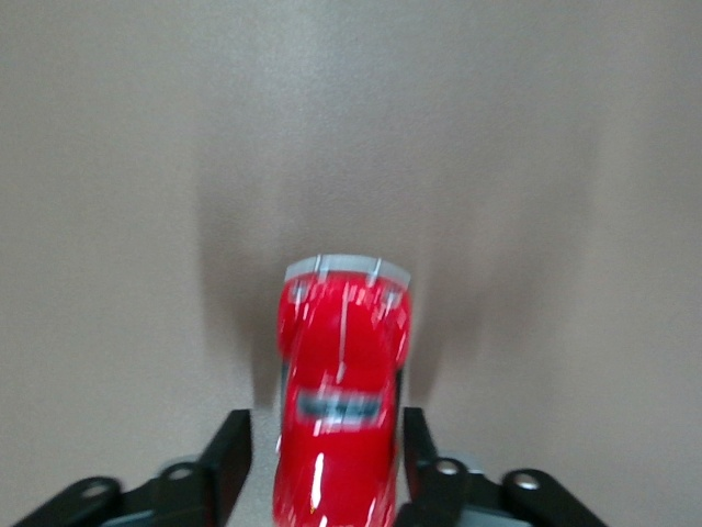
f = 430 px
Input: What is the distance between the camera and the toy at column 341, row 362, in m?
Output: approx. 0.125 metres
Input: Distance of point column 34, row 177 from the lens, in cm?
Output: approx. 14.5 centimetres
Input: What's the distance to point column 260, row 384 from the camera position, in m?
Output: approx. 0.159 metres
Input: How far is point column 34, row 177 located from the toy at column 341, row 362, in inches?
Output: approx. 4.9 inches
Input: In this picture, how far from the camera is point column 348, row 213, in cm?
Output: approx. 14.9 centimetres
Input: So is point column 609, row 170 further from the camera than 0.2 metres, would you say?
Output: nope
